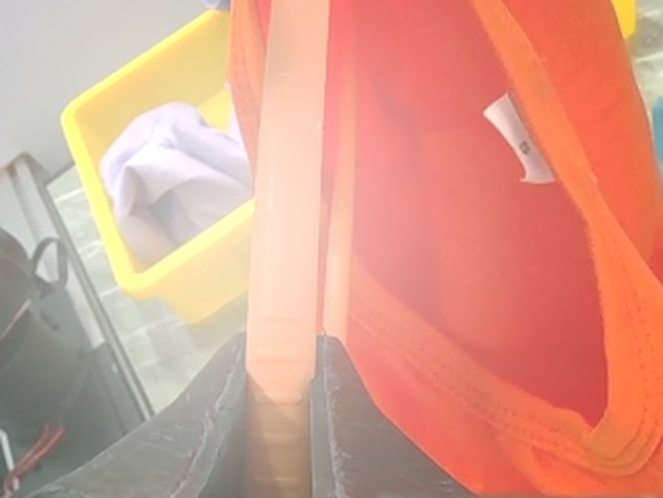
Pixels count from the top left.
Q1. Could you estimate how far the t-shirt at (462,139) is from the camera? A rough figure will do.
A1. Estimated at 20cm.

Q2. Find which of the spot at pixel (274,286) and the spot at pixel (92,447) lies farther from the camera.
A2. Looks like the spot at pixel (92,447).

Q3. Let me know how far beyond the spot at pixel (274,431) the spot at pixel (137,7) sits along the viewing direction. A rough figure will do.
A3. The spot at pixel (137,7) sits 59cm further back.

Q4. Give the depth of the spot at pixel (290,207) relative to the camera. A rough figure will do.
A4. It's roughly 13cm from the lens.

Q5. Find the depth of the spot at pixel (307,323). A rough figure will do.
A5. Around 12cm.

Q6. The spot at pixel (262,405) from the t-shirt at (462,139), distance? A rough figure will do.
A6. That's roughly 10cm.

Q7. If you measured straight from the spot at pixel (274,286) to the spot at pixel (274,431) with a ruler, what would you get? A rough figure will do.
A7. 2cm

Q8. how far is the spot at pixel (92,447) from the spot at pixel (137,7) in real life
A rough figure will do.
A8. About 41cm apart.

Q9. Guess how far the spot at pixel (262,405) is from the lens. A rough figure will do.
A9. It's about 12cm away.

